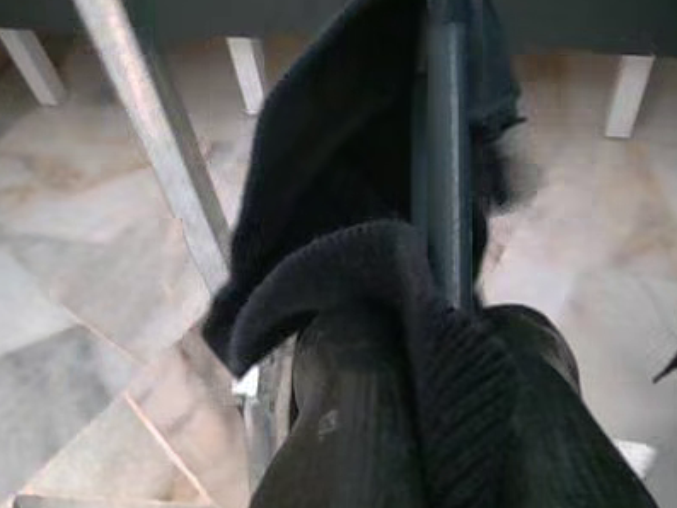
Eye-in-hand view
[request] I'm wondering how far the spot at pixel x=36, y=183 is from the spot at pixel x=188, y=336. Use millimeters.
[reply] 416 millimetres
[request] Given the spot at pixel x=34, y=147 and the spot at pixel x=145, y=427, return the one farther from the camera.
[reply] The spot at pixel x=34, y=147
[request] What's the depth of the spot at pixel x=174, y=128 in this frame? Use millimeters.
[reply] 324 millimetres
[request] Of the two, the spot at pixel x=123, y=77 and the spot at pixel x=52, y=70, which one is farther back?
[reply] The spot at pixel x=52, y=70
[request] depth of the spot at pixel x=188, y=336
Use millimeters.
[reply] 889 millimetres
